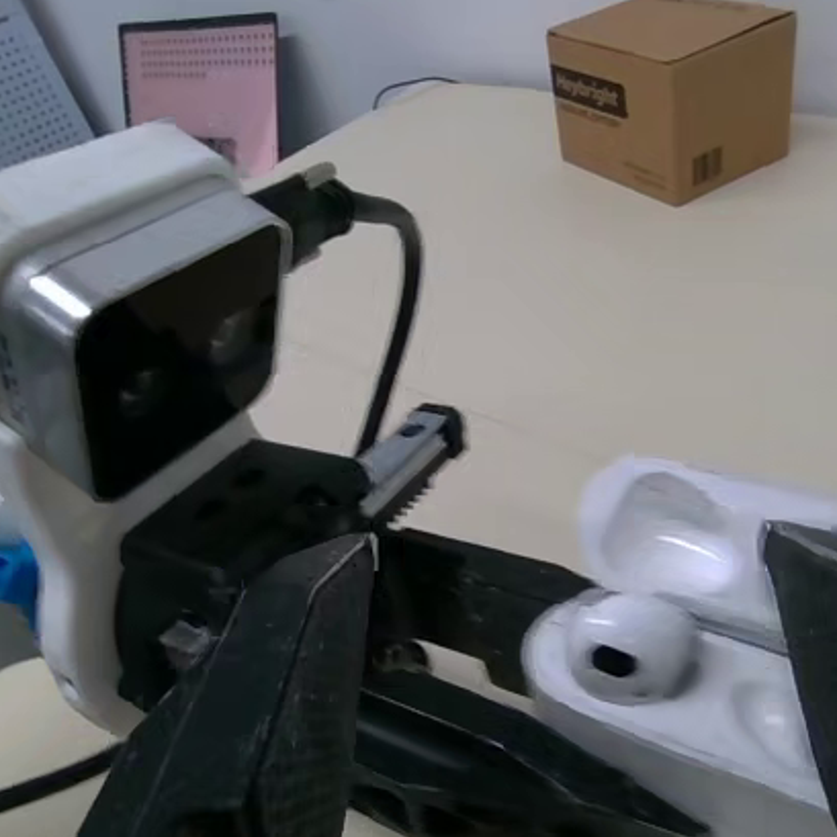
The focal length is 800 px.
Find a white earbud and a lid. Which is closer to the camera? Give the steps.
White earbud: pixel (633, 645), depth: about 10.0 cm
Lid: pixel (664, 27), depth: about 51.4 cm
Comparison: 10.0 < 51.4
Closer to the camera: white earbud
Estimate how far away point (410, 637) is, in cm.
15.9
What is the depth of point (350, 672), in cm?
8.6
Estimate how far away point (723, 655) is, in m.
0.102
